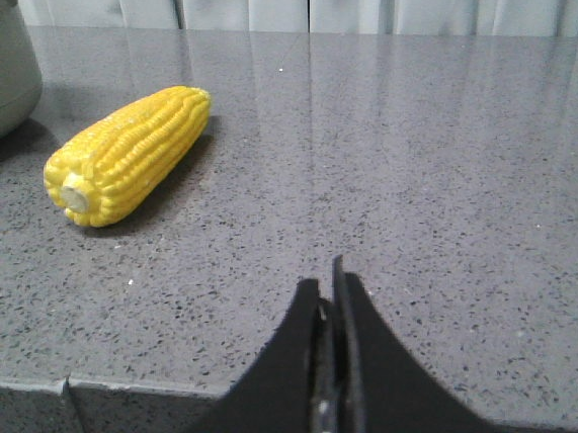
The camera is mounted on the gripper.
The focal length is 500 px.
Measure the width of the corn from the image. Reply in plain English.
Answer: Side to side, the width of the corn is about 5.0 cm.
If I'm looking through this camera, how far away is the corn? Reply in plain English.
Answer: The z-distance from the camera to the corn is 26.3 cm.
